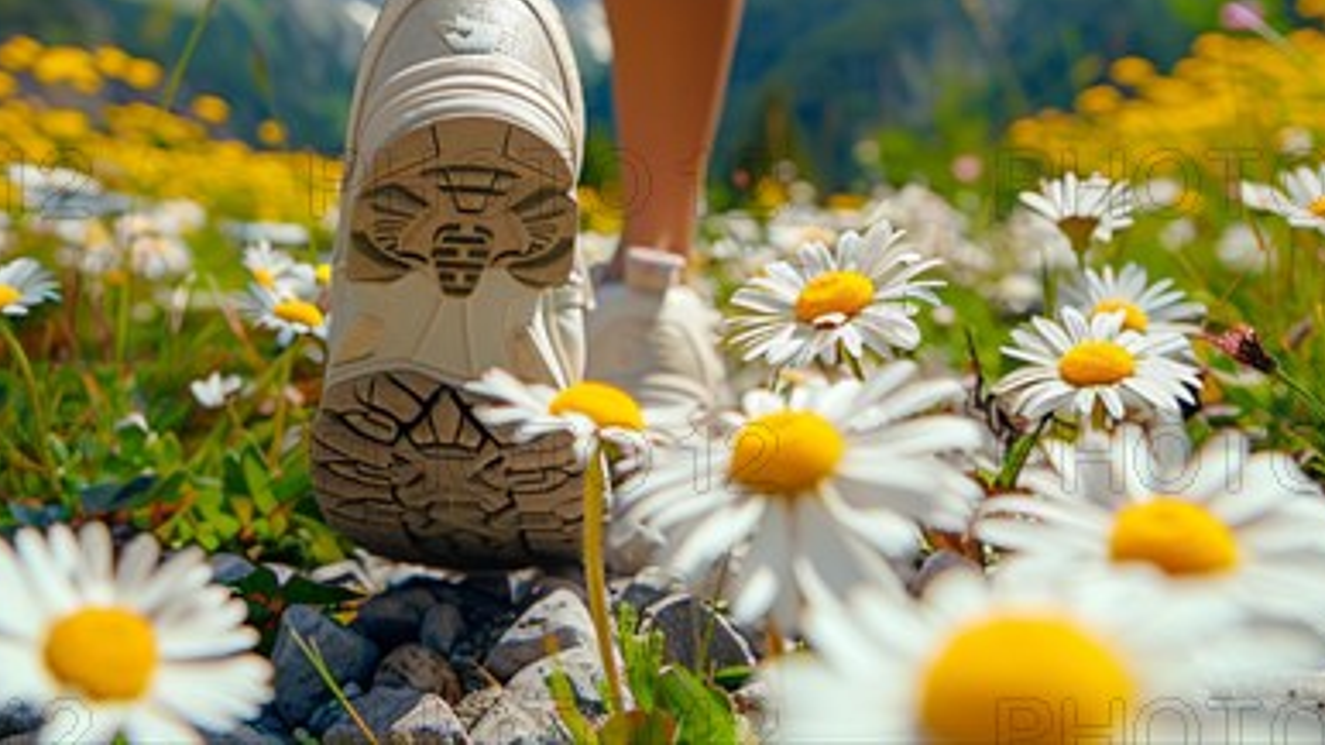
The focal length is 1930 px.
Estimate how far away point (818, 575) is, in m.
0.283
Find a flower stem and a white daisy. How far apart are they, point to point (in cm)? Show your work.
Flower stem: pixel (598, 575), depth: about 34.4 cm
White daisy: pixel (1185, 526), depth: about 27.1 cm
Difference in the image plane: about 8.7 cm
Depth difference = 34.4 - 27.1 = 7.3 cm
Total distance = sqrt(difference in the image plane^2 + depth difference^2) = sqrt(8.7^2 + 7.3^2) = 11.4 cm
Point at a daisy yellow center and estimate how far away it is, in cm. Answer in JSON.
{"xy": [1172, 537], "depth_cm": 26.9}
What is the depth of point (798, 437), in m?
0.299
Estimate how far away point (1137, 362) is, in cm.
41.9
